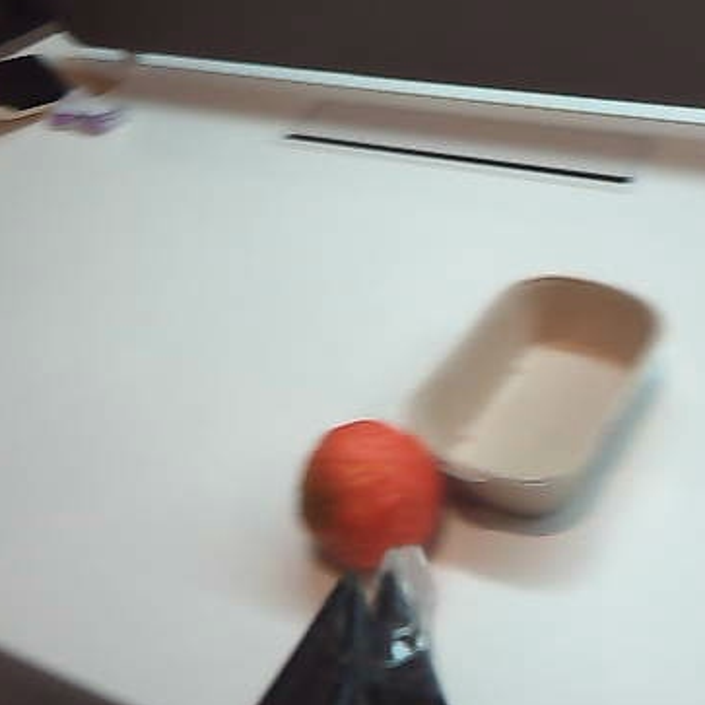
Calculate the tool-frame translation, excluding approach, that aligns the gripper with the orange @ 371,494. left by 3.9 cm, then down by 25.4 cm
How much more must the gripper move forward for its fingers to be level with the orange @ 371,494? 24.7 cm
